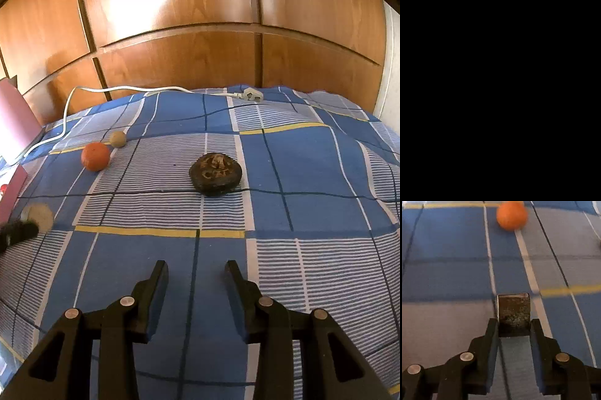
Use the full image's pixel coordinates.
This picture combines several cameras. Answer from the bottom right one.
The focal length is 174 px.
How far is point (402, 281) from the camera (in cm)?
14.9
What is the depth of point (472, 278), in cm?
16.6
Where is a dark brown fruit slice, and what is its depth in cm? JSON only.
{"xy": [514, 314], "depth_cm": 11.2}
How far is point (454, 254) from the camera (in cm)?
18.0
